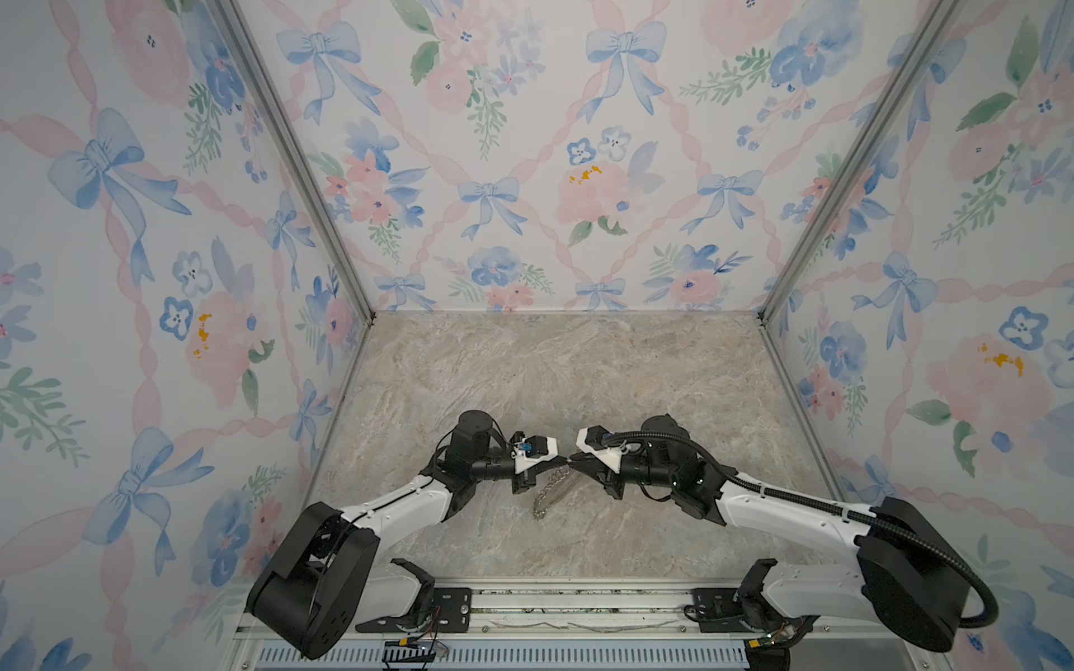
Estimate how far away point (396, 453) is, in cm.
95.5
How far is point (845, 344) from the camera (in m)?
0.96
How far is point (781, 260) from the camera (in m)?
1.12
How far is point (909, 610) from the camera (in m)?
0.41
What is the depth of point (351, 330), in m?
1.20
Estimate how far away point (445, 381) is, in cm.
108.4
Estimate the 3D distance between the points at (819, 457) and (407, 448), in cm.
95.8
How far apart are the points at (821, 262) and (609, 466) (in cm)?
79.6
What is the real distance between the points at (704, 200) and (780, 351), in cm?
51.5
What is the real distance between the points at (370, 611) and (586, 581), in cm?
41.5
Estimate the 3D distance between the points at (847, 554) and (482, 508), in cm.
63.1
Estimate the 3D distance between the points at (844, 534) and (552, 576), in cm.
51.3
